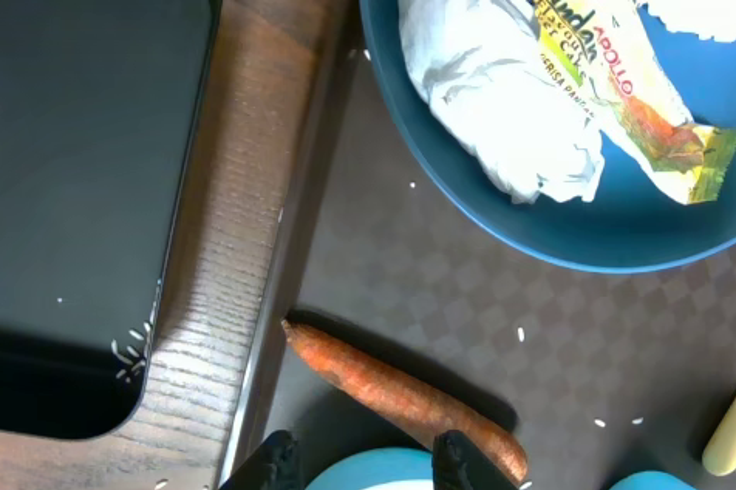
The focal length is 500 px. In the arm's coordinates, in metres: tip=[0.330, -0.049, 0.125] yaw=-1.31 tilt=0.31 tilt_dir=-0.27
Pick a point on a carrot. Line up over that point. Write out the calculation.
Carrot: pixel (405, 396)
Where the gripper would land: (313, 298)
Error right in the image ≈ 0.039 m
Error up in the image ≈ -0.040 m
Image right, in the arm's axes = (cos(yaw), sin(yaw)) = (cos(-1.31), sin(-1.31)) = (0.258, -0.966)
Image up, in the arm's axes = (-sin(yaw), cos(yaw)) = (0.966, 0.258)
Move = error right × image right + error up × image up = 0.039 × (0.258, -0.966) + (-0.040) × (0.966, 0.258) = (-0.029, -0.048) m
Goal = tip + move = (0.330, -0.049) + (-0.029, -0.048) = (0.301, -0.097) m
Length of the move = √((-0.029)² + (-0.048)²) = 0.056 m
Lined up before the move (within 0.02 m)? 0.056 ≥ 0.02, so no
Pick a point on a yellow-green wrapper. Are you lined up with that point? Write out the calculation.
Yellow-green wrapper: pixel (637, 108)
Where the gripper would land: (313, 298)
Error right in the image ≈ 0.135 m
Error up in the image ≈ 0.082 m
Image right, in the arm's axes = (cos(yaw), sin(yaw)) = (cos(-1.31), sin(-1.31)) = (0.258, -0.966)
Image up, in the arm's axes = (-sin(yaw), cos(yaw)) = (0.966, 0.258)
Move = error right × image right + error up × image up = 0.135 × (0.258, -0.966) + 0.082 × (0.966, 0.258) = (0.114, -0.109) m
Goal = tip + move = (0.330, -0.049) + (0.114, -0.109) = (0.444, -0.158) m
Length of the move = √(0.114² + (-0.109)²) = 0.158 m
Lined up (within 0.02 m)? 0.158 ≥ 0.02, so no
